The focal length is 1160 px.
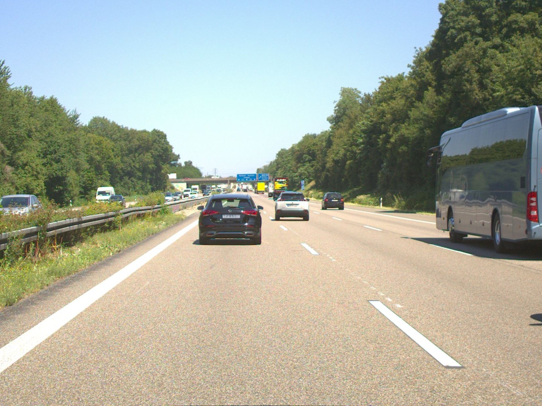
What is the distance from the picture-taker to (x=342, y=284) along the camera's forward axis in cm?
1883

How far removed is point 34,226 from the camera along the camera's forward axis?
2351 centimetres

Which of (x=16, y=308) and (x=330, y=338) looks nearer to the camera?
(x=330, y=338)

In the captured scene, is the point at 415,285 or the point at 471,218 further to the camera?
the point at 471,218

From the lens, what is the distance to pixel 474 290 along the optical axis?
58.8 ft

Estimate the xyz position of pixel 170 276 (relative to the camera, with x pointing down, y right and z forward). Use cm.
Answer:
(128, -176, 2025)

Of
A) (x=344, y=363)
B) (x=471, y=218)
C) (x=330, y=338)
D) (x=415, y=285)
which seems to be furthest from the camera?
(x=471, y=218)

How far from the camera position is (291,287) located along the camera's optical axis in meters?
18.2

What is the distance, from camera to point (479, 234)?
32.9 m

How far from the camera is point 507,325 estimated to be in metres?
13.3

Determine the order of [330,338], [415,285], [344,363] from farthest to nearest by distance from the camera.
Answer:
1. [415,285]
2. [330,338]
3. [344,363]

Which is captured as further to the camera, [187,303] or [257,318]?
[187,303]

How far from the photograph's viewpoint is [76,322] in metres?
13.4

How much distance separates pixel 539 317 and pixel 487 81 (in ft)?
216

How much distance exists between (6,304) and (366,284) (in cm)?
636

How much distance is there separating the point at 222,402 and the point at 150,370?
5.10 ft

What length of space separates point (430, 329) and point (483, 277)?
8026 mm

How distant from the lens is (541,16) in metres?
78.8

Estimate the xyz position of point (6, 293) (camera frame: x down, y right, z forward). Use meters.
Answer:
(1.18, -3.46, 15.18)

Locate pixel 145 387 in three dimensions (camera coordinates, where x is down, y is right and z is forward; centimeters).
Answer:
(142, -98, 901)

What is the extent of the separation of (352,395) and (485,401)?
3.21 ft

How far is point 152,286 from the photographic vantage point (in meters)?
18.2

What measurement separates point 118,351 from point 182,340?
952 mm
